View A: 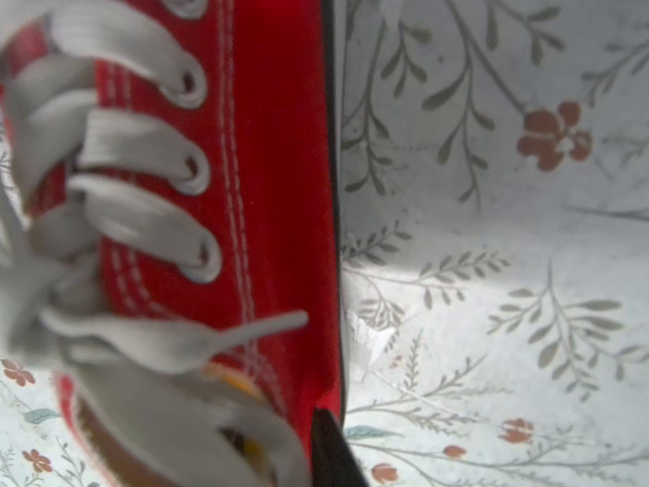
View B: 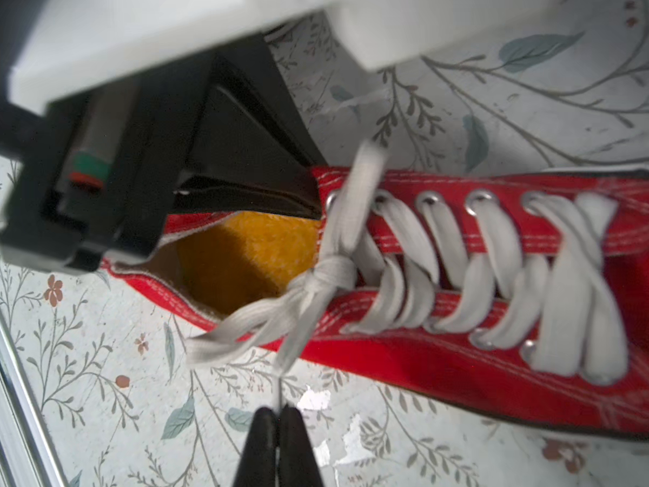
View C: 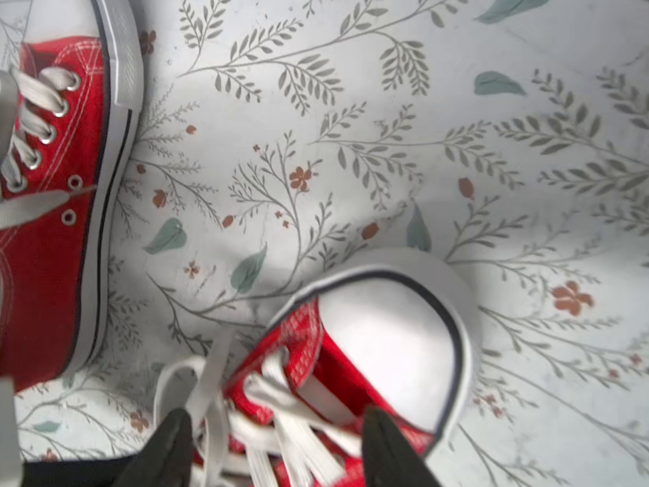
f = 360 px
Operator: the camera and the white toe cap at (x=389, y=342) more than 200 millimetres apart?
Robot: no
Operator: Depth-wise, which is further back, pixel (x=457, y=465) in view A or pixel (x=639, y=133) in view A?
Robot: pixel (x=457, y=465) in view A
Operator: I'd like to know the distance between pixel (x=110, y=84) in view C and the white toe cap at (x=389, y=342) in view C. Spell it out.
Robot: two hundred three millimetres
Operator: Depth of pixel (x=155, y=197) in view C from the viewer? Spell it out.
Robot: two hundred twenty-nine millimetres
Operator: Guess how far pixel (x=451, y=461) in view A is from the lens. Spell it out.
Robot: one hundred sixty-three millimetres
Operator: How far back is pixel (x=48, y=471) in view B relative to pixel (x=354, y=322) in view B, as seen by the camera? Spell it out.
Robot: ninety-four millimetres
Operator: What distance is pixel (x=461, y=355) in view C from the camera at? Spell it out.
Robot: one hundred forty millimetres
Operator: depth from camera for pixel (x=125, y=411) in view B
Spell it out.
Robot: two hundred thirteen millimetres
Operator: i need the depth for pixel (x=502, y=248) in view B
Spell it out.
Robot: one hundred twenty-seven millimetres
